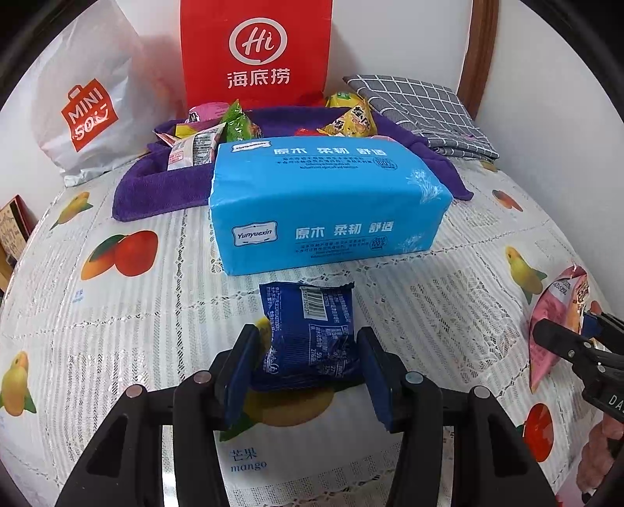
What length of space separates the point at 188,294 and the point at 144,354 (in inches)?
1.88

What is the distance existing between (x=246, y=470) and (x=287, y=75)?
435 millimetres

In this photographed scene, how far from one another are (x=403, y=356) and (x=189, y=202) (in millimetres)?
202

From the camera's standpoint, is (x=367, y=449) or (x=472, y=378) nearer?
(x=367, y=449)

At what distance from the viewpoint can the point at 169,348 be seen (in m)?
0.114

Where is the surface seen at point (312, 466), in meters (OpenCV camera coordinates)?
(0.002, 0.088, 0.081)

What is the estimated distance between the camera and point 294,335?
105mm

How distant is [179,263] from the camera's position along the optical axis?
0.152 m

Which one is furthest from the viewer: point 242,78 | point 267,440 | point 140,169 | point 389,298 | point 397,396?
point 242,78

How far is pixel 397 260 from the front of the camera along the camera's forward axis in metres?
0.166

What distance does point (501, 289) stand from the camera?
0.154m

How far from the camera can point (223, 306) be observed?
134 millimetres

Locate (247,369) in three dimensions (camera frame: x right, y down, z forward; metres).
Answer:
(-0.024, 0.039, 0.086)

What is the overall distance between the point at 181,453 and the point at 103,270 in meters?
0.171

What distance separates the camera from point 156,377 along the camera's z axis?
0.335ft

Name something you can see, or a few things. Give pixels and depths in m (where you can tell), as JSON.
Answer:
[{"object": "blue tissue pack", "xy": [328, 207], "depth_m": 0.125}, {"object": "dark blue snack packet", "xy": [310, 332], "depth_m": 0.108}, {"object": "white plastic bag", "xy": [86, 117]}, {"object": "purple towel", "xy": [164, 187], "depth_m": 0.171}, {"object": "red paper bag", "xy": [256, 51]}]

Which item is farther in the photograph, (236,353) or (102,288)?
(102,288)

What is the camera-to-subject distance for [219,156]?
138mm
